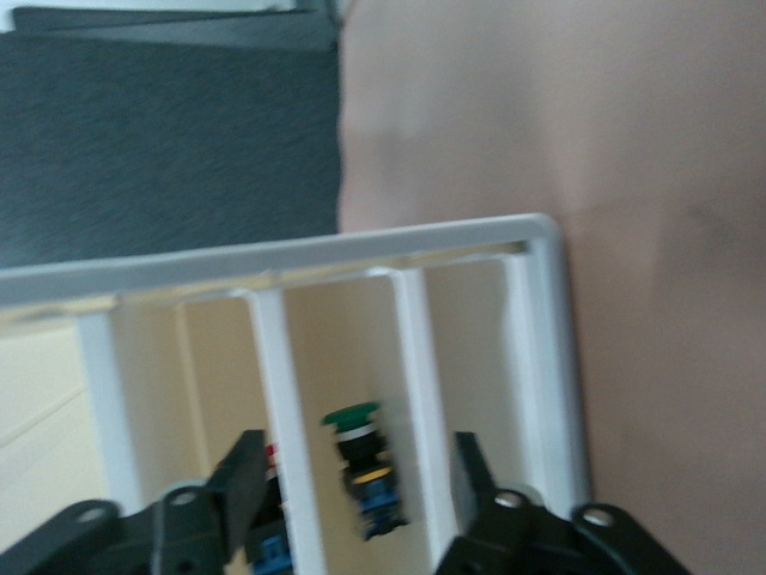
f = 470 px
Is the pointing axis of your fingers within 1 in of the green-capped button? nope
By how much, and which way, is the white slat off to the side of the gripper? Looks like 0.9 in to the right.
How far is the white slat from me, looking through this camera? Around 9.1 in.
